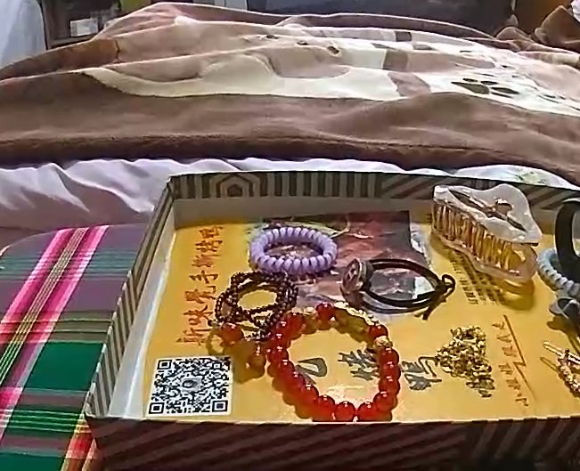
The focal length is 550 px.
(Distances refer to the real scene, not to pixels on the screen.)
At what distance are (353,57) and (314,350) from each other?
959 mm

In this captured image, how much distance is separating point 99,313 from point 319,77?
783 millimetres

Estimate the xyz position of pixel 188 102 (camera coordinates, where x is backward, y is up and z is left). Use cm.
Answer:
(-80.4, 20.5, 14.8)

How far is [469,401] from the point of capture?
24.0cm

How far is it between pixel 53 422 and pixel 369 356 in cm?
15.8

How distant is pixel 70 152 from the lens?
621mm

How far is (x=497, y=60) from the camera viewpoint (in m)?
1.448

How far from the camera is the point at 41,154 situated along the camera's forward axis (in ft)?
2.015

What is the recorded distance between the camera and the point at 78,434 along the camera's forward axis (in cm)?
22.4

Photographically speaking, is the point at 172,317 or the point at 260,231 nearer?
the point at 172,317

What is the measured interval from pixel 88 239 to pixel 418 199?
241 mm

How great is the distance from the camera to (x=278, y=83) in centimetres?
93.5

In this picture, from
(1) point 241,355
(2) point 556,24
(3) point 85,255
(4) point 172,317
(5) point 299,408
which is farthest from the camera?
(2) point 556,24

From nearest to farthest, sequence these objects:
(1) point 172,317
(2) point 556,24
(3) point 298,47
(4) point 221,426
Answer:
1. (4) point 221,426
2. (1) point 172,317
3. (3) point 298,47
4. (2) point 556,24

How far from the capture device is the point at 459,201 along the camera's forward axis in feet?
1.147

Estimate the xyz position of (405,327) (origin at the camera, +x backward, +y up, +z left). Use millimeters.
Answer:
(-287, -48, -62)

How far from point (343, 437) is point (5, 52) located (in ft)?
7.500

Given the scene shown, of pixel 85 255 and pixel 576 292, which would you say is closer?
pixel 576 292

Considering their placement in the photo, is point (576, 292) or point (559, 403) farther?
point (576, 292)

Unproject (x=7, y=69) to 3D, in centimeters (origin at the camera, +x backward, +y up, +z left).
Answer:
(-85.8, 32.5, 48.5)

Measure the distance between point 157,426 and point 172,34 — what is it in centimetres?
103.9

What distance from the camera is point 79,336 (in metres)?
0.286

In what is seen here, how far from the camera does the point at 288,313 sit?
0.284 m
